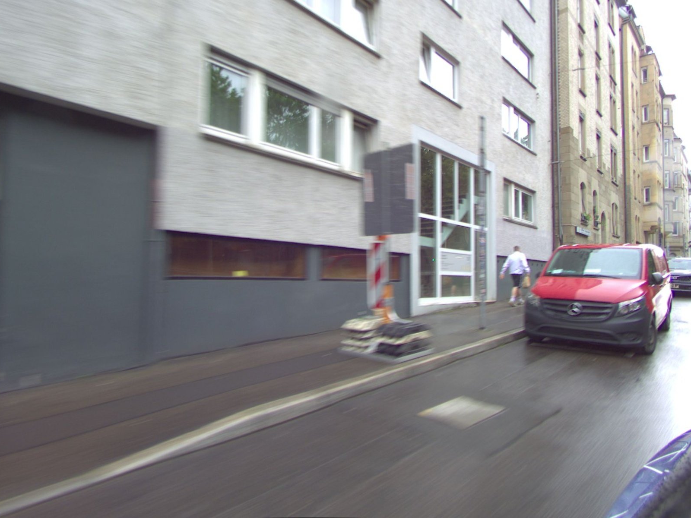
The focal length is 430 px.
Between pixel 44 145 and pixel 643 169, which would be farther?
pixel 643 169

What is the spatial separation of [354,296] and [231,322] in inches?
118

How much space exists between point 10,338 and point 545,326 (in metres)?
7.66

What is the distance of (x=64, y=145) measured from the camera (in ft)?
15.7

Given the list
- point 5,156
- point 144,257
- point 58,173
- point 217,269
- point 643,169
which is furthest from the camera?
point 643,169

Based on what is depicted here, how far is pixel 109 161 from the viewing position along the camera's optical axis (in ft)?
17.0

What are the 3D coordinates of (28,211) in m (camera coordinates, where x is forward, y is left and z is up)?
(4.52, 3.53, 0.51)

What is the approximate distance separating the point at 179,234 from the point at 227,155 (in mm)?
1456

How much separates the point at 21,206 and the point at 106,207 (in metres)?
0.89

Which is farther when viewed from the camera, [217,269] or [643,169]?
[643,169]

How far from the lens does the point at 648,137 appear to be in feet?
124

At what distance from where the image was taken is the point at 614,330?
7.09 metres

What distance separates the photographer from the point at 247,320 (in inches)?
270

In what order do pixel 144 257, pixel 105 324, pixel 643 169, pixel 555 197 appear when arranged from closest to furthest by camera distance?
pixel 105 324
pixel 144 257
pixel 555 197
pixel 643 169

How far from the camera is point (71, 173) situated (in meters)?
4.84

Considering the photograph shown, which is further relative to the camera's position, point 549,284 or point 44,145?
point 549,284

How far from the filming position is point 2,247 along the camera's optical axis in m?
4.32

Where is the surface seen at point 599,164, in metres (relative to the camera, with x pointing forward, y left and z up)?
(25.27, -14.21, 5.15)

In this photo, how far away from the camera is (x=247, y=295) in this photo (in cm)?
686

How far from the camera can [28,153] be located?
14.9ft

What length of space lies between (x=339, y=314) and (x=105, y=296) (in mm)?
4472

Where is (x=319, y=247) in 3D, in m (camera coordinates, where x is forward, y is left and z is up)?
(8.13, 0.51, 0.20)

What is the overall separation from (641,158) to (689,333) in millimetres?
32276
